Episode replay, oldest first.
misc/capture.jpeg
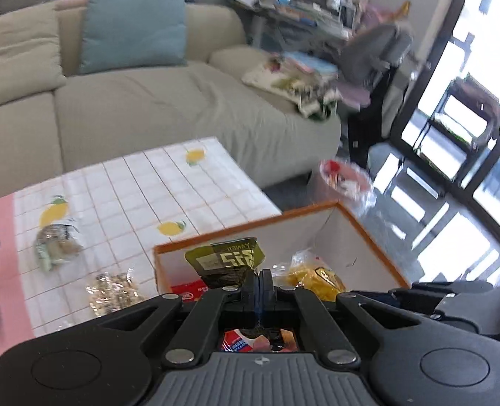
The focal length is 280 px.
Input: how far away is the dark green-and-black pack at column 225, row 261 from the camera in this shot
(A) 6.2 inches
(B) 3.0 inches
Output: (A) 6.2 inches
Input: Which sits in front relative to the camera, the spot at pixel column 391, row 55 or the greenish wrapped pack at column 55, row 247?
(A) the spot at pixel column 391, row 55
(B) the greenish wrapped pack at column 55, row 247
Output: (B) the greenish wrapped pack at column 55, row 247
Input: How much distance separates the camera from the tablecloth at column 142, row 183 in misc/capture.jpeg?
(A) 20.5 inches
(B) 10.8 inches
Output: (A) 20.5 inches
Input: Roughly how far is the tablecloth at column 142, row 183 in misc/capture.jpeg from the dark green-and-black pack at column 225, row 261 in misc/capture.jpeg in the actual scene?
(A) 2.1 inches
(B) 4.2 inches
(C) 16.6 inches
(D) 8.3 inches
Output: (C) 16.6 inches
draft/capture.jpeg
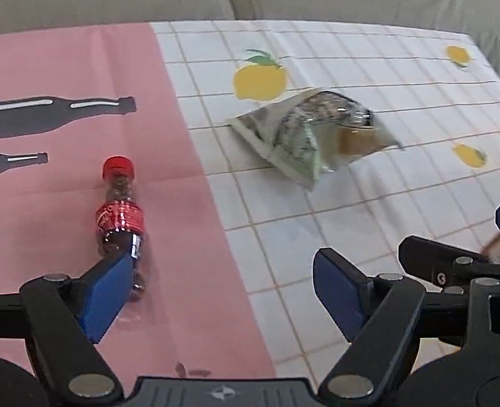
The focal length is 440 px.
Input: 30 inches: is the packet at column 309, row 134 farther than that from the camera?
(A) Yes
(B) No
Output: (B) No
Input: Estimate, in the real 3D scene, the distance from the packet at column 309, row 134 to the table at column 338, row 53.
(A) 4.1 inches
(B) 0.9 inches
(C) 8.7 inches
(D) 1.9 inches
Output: (C) 8.7 inches
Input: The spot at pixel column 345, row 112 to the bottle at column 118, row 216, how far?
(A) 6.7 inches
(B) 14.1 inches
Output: (A) 6.7 inches
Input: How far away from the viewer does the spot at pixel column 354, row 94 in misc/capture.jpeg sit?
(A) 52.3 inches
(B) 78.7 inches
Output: (A) 52.3 inches
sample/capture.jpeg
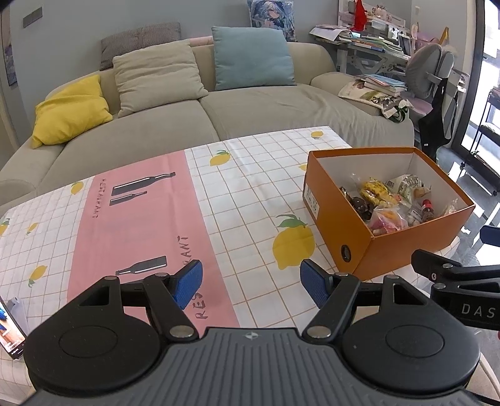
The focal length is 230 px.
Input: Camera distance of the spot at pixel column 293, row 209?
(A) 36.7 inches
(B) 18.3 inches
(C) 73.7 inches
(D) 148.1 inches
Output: (B) 18.3 inches
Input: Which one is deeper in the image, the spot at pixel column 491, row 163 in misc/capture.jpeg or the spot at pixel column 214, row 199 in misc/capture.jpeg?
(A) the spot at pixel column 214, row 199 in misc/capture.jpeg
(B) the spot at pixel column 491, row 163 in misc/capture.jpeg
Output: (B) the spot at pixel column 491, row 163 in misc/capture.jpeg
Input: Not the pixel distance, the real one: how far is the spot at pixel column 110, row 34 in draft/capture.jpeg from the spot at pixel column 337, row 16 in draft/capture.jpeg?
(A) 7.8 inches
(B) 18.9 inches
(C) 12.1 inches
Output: (C) 12.1 inches
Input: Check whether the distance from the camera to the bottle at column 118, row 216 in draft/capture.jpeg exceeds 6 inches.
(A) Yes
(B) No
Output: (A) Yes
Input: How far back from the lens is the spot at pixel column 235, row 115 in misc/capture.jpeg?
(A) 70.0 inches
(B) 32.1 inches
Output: (B) 32.1 inches
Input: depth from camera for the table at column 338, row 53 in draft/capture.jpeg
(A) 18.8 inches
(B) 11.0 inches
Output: (A) 18.8 inches
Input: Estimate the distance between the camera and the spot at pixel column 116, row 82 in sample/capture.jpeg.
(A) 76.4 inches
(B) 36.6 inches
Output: (B) 36.6 inches
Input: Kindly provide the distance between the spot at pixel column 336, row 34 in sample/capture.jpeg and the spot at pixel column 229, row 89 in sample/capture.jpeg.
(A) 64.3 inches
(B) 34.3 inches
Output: (B) 34.3 inches
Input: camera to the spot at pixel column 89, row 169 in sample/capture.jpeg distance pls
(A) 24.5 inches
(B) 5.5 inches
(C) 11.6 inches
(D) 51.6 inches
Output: (A) 24.5 inches
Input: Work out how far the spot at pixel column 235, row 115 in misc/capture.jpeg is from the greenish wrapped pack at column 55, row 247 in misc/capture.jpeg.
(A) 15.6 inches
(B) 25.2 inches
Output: (B) 25.2 inches
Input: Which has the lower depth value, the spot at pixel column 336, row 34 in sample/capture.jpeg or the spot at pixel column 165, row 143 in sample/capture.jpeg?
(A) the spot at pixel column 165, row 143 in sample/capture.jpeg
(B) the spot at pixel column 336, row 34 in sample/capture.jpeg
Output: (A) the spot at pixel column 165, row 143 in sample/capture.jpeg
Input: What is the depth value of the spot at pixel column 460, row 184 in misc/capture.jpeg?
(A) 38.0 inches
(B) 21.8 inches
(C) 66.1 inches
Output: (C) 66.1 inches
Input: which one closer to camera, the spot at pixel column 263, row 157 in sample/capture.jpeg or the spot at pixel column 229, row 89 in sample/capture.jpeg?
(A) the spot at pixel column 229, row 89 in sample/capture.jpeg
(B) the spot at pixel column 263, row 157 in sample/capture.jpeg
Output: (B) the spot at pixel column 263, row 157 in sample/capture.jpeg
